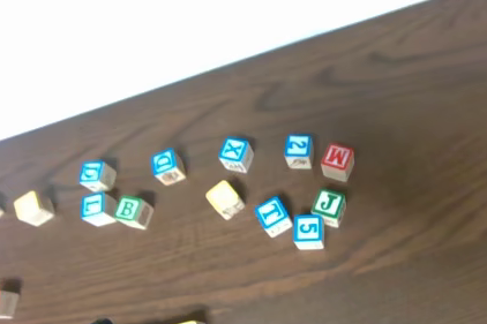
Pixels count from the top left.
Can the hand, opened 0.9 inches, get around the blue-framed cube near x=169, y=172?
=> no
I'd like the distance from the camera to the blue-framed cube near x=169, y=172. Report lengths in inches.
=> 18.3 inches
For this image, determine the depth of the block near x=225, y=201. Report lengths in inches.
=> 17.1 inches
